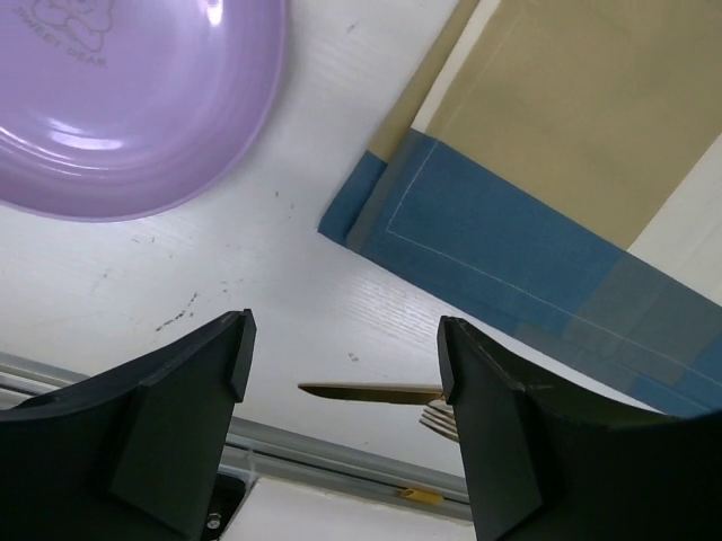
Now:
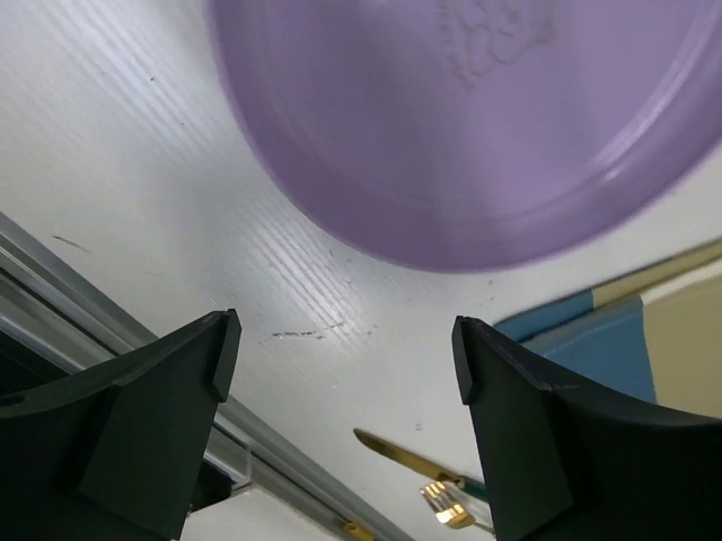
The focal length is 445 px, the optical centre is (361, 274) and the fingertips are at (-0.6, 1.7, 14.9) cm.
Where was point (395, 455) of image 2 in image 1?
[361, 395]
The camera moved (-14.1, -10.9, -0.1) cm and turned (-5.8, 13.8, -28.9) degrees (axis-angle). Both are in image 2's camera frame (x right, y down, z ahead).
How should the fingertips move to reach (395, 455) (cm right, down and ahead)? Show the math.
Match in image 1: (361, 395)
Lens distortion: small
Without the rotation = (361, 395) rotated by (5.8, -13.8, 28.9) degrees = (208, 311)
Shift in x = 208 - 395 = -187 px
Pixels from centre = 208 - 361 = -153 px
Depth = (focal length * move right - pixels from centre * move ahead) / shift = (445 * (-14.1) - (-153) * (-0.1)) / (-187) = (-6274.5 - 15.3) / (-187) = -6289.8 / (-187) = 33.6 cm
Right of the camera = (x - centre x) * depth / focal length = (395 - 361) * 33.6 / 445 = 2.6 cm
Down from the camera = (y - centre y) * depth / focal length = (455 - 274) * 33.6 / 445 = 13.7 cm
Offset = (right, down, depth) - fingertips = (2.6, 13.7, 33.6) - (-0.6, 1.7, 14.9) = (3.2, 12.0, 18.7) cm
If I closed now, would that point be between the fingertips? no
